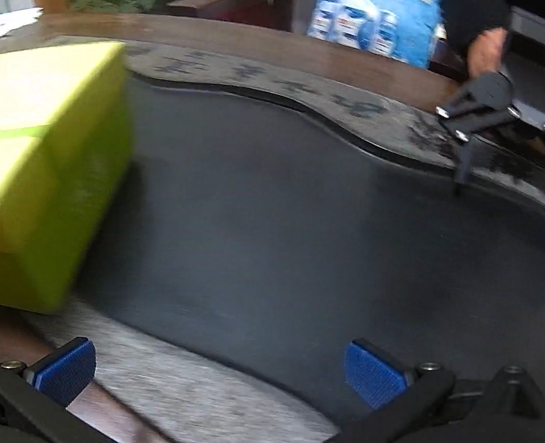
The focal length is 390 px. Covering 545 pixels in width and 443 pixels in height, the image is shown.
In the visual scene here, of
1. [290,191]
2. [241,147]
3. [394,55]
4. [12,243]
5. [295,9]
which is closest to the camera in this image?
[12,243]

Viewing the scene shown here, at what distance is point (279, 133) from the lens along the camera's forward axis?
37.2 cm

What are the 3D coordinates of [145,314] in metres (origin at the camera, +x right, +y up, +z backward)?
(-0.076, -0.056, -0.219)

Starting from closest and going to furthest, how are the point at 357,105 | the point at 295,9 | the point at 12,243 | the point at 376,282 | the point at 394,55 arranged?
the point at 12,243
the point at 376,282
the point at 357,105
the point at 394,55
the point at 295,9

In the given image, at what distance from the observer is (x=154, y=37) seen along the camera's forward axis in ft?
1.845

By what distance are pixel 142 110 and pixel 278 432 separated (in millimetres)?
352

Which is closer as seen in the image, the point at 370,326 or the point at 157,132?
the point at 370,326

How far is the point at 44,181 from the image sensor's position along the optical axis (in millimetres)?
181

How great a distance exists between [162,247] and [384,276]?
15.3 centimetres

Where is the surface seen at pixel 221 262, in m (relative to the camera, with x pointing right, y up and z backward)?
(-0.033, -0.027, -0.253)

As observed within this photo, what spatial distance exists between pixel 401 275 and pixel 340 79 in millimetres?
290

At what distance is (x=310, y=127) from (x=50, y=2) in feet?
9.068

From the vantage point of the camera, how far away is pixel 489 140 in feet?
1.269

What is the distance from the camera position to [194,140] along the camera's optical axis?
1.169ft

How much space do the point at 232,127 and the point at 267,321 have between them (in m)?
0.220

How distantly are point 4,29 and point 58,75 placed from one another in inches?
32.73

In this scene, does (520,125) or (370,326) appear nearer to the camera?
(370,326)

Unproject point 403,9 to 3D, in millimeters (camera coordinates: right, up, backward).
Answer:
(392, 604, -939)

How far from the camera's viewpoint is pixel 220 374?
0.644 feet

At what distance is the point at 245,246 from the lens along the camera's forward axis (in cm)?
26.4

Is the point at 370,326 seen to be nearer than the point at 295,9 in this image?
Yes

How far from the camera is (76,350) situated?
0.350 feet

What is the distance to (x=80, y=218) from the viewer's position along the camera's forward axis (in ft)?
0.745
